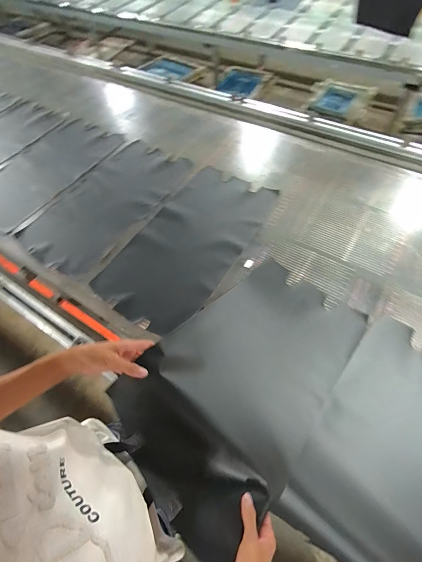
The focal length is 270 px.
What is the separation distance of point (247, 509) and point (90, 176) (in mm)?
1163

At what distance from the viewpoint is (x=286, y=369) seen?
2.261ft

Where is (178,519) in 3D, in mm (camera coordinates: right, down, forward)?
(-57, 409, 450)

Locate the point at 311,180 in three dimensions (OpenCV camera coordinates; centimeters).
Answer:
(38.7, -38.6, 106.1)

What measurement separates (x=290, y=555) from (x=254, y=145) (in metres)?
1.739

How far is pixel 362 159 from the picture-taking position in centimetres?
117.7

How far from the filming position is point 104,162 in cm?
113.3

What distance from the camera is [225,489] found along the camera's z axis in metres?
0.462

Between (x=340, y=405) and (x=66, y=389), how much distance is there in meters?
1.252

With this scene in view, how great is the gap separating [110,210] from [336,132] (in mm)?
1021

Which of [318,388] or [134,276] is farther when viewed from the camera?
[134,276]

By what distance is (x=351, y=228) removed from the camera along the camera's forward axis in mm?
936

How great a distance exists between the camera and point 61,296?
1089mm

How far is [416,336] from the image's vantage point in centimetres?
72.0

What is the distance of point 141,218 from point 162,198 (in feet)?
0.382

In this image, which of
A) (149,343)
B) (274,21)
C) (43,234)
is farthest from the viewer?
(274,21)

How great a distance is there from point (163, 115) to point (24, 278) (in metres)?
0.948

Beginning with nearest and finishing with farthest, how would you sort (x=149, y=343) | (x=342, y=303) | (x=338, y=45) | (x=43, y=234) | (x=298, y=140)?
1. (x=149, y=343)
2. (x=342, y=303)
3. (x=43, y=234)
4. (x=298, y=140)
5. (x=338, y=45)

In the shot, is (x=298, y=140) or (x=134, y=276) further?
(x=298, y=140)

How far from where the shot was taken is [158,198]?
1.038 m

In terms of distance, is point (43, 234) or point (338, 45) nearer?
point (43, 234)

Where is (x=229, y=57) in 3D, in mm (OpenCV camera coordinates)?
(151, -1846, 2314)

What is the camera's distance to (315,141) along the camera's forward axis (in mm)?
1237
